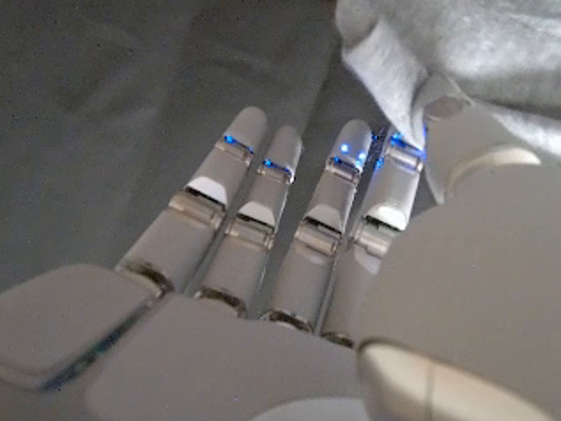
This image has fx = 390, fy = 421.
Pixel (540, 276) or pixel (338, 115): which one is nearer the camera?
pixel (540, 276)
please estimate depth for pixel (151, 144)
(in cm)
about 30.9 centimetres
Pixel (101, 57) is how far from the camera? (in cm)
about 30.3 centimetres
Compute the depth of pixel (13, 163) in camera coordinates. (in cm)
about 31.9 centimetres
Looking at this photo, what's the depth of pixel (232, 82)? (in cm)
about 29.9 centimetres
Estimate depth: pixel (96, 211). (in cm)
about 31.9 centimetres
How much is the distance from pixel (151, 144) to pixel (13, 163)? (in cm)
about 10.5 centimetres
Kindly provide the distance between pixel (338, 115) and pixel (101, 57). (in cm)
about 17.8 centimetres
